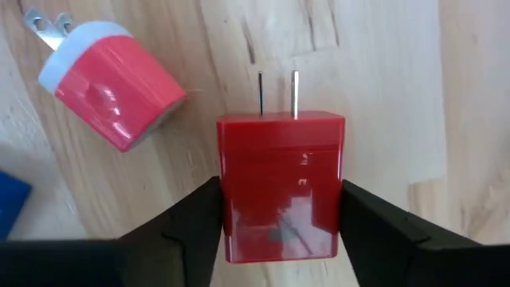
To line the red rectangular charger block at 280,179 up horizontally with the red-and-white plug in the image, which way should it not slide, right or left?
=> right
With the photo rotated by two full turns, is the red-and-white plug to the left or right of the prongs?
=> left
